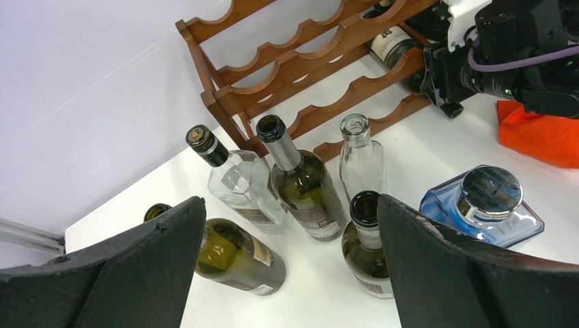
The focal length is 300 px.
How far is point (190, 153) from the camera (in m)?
0.709
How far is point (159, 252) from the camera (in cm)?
9.7
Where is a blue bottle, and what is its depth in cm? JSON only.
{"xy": [475, 203], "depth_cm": 18.2}
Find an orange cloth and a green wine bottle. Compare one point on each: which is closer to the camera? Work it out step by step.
Orange cloth: pixel (541, 136), depth ≈ 44.6 cm
Green wine bottle: pixel (302, 184), depth ≈ 35.4 cm
Compare the depths: 35.4 < 44.6
Closer: green wine bottle
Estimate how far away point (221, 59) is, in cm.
63.0
